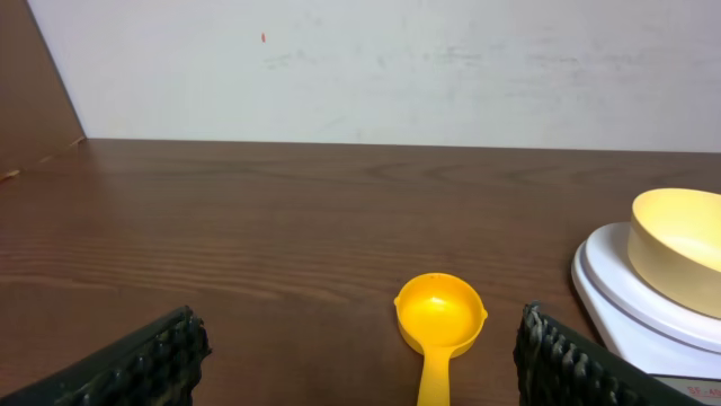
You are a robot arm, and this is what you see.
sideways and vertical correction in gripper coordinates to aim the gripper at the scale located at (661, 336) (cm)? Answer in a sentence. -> In the tool frame, pointing the fingers straight at the scale located at (661, 336) calls for a shift of 21.4 cm right and 12.7 cm down.
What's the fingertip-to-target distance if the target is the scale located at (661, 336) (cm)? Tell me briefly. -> Approximately 27.6 cm.
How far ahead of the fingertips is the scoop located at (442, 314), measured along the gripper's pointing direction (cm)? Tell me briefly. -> Roughly 15.5 cm ahead of the tips.
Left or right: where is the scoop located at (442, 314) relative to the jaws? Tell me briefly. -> Right, no doubt.
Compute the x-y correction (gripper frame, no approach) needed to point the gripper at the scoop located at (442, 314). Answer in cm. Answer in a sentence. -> Move the gripper 6.4 cm right and 13.7 cm down.
